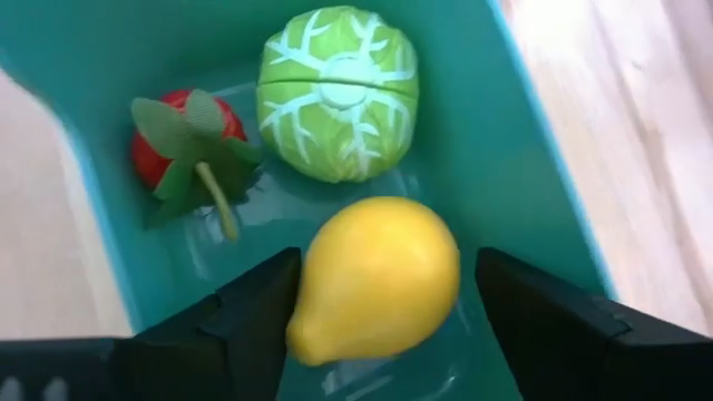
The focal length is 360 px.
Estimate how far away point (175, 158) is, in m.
0.092
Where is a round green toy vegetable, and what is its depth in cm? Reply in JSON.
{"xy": [338, 85], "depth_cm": 9.3}
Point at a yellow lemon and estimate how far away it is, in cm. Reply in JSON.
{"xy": [380, 273], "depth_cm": 8.7}
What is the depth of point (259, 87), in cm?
10.2
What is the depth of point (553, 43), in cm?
16.8
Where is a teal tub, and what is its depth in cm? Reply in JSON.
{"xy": [95, 54], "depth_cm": 8.5}
